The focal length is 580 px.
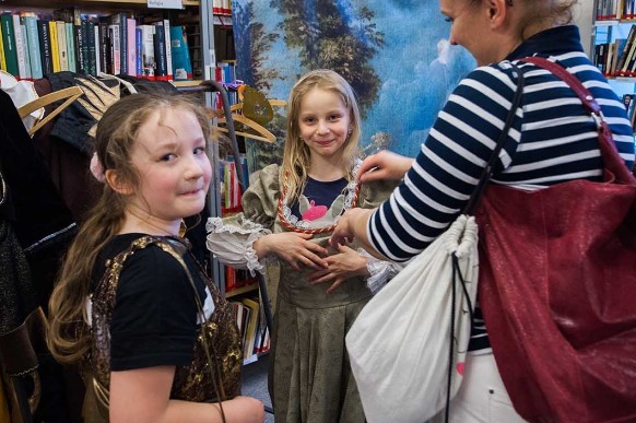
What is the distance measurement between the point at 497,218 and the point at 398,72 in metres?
2.56

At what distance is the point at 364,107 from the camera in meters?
3.23

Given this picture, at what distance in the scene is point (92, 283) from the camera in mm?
1024

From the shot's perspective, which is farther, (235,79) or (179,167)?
(235,79)

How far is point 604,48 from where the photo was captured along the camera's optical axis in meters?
4.75

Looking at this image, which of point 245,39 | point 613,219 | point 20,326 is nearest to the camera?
point 613,219

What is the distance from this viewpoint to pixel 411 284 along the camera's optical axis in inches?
37.4

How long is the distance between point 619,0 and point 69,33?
13.8ft

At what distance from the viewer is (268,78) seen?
2.73m

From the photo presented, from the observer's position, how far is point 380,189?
1.66 meters

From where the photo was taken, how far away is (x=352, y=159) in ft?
5.84

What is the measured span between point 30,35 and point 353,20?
160 centimetres

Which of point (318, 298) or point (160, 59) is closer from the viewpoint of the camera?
point (318, 298)

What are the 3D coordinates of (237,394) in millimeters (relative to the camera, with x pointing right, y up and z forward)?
(-157, -356, 1127)

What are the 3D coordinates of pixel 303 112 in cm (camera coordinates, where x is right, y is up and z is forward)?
(-4, 30, 171)

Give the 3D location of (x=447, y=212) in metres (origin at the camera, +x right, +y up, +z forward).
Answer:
(0.21, 0.00, 0.94)

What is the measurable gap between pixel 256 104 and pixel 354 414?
1262 millimetres

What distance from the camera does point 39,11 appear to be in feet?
8.88

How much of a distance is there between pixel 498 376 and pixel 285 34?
7.24 feet

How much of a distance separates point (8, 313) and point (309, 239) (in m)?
0.81

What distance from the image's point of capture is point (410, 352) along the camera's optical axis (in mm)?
945

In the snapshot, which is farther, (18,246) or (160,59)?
(160,59)

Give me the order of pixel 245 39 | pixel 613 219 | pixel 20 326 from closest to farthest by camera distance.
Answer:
1. pixel 613 219
2. pixel 20 326
3. pixel 245 39
